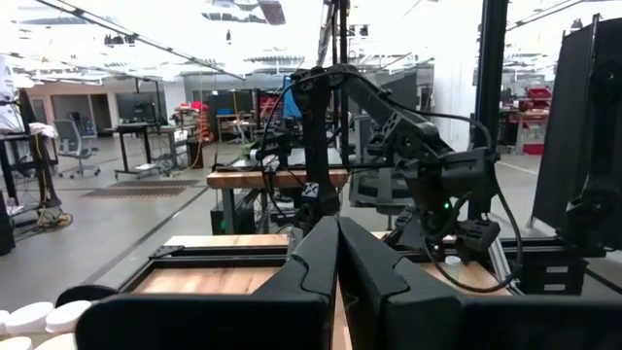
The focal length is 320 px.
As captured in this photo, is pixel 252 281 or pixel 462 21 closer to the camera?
pixel 252 281

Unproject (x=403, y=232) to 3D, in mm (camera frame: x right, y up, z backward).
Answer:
(193, -117, -667)

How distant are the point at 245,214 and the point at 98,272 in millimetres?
1297

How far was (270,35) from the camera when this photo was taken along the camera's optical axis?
15.989 feet

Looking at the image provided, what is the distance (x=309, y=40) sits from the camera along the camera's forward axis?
493.5 centimetres

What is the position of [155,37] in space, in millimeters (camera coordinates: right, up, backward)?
(-2385, 2128, -4745)

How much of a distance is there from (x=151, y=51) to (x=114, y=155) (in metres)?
2.01

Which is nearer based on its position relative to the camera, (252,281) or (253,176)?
(252,281)

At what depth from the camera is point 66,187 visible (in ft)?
15.67

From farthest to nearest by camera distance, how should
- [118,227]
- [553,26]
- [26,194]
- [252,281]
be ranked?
[553,26], [26,194], [118,227], [252,281]

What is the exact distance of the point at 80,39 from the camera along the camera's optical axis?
14.904ft

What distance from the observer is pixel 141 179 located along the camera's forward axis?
5100 mm

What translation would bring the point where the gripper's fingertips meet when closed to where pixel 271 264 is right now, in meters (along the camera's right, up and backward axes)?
(-0.102, -0.177, -0.595)

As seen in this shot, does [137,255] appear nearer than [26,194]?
Yes

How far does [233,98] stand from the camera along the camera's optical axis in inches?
197.73

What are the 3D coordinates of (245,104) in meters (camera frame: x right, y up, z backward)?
(-1.089, 1.176, -5.076)

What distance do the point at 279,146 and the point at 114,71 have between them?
4414mm

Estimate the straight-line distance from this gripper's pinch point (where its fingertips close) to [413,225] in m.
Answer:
0.58

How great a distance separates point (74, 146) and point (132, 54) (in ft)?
5.30

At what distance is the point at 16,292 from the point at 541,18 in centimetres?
650.8

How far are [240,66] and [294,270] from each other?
5.36 meters

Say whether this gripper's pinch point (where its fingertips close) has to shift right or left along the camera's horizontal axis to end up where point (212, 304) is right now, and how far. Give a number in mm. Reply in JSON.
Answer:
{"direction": "left", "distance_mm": 21}

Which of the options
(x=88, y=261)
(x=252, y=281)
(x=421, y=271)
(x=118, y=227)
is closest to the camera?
(x=421, y=271)

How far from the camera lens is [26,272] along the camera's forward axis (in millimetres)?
2377

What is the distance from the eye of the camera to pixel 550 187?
2578 mm

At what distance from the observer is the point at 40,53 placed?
14.756 ft

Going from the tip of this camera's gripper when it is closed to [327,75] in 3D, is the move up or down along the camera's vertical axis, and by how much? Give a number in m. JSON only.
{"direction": "up", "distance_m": 0.221}
